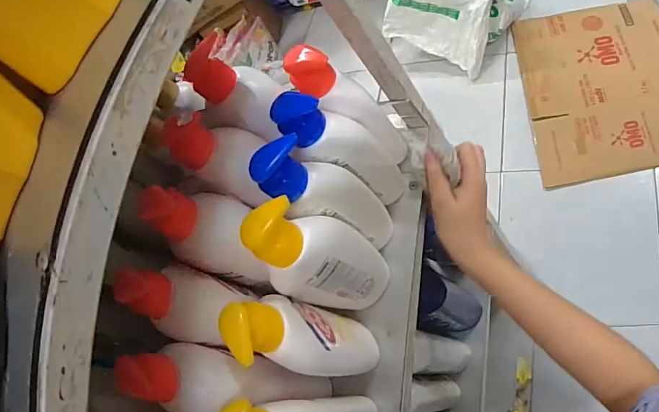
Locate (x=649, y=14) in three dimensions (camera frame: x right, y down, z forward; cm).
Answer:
(116.5, -74.4, 124.6)

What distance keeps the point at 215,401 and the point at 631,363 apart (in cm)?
31.9

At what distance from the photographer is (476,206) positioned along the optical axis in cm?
37.0

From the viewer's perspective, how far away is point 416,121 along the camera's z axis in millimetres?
426

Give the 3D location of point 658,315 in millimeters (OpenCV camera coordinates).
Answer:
(880, 331, 959)

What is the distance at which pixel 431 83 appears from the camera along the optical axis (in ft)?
5.311

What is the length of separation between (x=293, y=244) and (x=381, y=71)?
0.161 m

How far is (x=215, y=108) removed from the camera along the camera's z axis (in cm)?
34.7

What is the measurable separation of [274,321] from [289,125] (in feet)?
0.433

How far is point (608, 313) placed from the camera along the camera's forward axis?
41.11 inches

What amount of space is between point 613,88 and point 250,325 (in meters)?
1.432

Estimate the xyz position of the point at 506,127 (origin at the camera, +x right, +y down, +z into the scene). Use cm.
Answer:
(59.2, -26.9, 140.2)

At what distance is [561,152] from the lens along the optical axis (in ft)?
4.092

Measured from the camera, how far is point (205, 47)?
31.6 centimetres

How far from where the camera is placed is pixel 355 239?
34.2 centimetres

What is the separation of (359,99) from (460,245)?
0.491 feet

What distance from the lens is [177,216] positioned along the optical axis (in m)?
0.299
